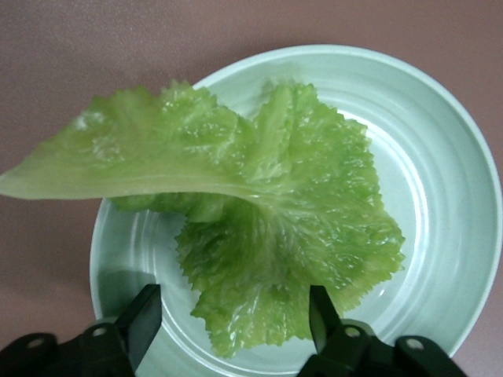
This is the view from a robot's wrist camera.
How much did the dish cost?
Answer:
The photo can't tell me that.
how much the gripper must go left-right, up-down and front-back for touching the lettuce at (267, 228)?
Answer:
1.6 cm to the right, 5.0 cm up, 3.1 cm back
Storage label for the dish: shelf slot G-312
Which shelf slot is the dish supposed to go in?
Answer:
The dish should go in shelf slot G-312.
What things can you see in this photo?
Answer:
There is a green lettuce leaf, a pale green plate or shallow bowl, a brownish surface and two black gripper fingers.
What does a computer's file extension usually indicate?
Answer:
The type of file.
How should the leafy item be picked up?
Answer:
Gently, so it doesn't tear.
